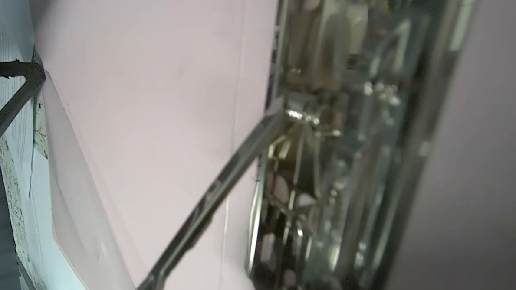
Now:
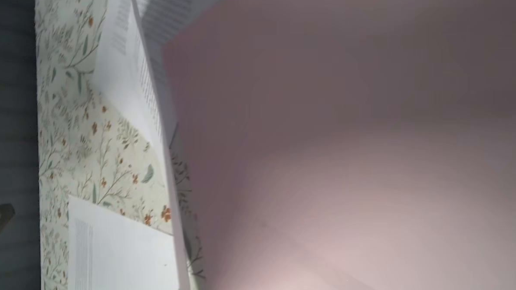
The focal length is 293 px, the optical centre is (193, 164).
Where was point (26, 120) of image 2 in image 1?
out of view
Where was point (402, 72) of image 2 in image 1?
out of view
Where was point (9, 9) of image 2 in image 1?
out of view
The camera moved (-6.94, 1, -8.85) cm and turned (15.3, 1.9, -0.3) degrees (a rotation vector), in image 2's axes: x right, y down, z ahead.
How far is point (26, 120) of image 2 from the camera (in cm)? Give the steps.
Match in image 1: out of view, so can't triangulate
Estimated depth ≈ 67.4 cm
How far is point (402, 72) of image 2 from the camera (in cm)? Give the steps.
Match in image 1: out of view, so can't triangulate
Estimated depth ≈ 15.4 cm
